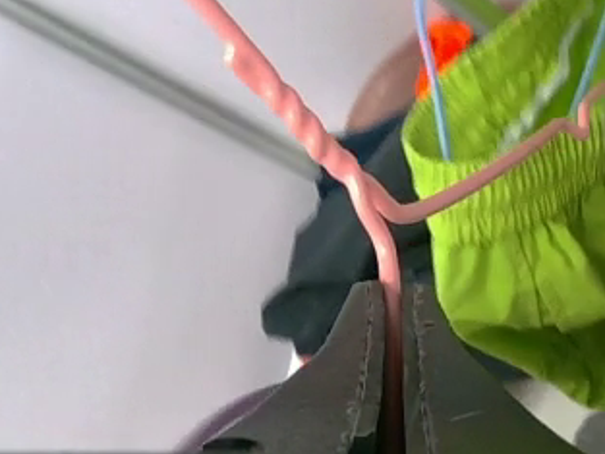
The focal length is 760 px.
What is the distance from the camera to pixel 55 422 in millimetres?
892

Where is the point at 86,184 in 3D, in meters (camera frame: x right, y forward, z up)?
(-0.270, 0.996, 0.054)

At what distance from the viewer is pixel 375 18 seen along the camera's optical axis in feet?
2.56

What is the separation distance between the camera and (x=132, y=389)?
95.7 cm

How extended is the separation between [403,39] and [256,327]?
47.9 cm

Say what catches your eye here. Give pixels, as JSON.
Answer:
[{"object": "pink hanger", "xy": [287, 113]}]

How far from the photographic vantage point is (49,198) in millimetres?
965

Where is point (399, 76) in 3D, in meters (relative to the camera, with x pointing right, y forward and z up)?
(0.107, 0.838, 0.168)

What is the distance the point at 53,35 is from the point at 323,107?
314 mm

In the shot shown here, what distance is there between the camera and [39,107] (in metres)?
0.98

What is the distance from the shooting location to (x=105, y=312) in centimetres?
96.6

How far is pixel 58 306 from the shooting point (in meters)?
0.94

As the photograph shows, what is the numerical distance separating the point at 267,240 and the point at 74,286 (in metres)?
0.29

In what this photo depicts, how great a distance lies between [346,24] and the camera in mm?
793

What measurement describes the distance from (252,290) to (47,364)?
30.5cm
